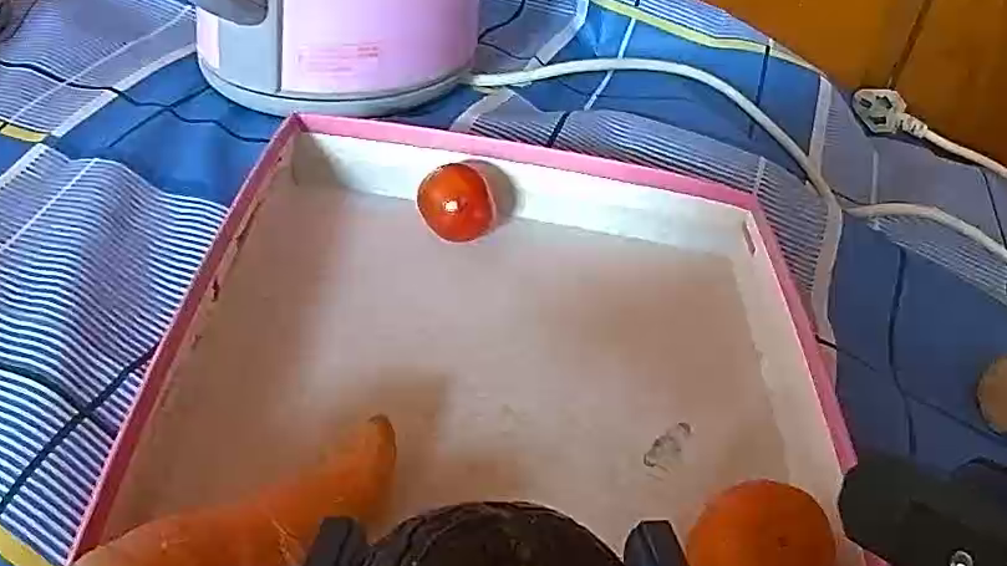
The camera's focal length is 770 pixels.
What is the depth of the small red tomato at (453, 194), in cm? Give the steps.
True size ≈ 2.8 cm
Edges: (444, 166), (468, 240)
Size in the image = √((468 − 444)² + (240 − 166)²) = 78 px
Distance from the camera = focal length × true size ÷ size in the image = 770 × 2.8 ÷ 78 = 27.6 cm
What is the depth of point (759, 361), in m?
0.26
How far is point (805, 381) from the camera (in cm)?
22.7
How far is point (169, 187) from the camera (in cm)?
28.2
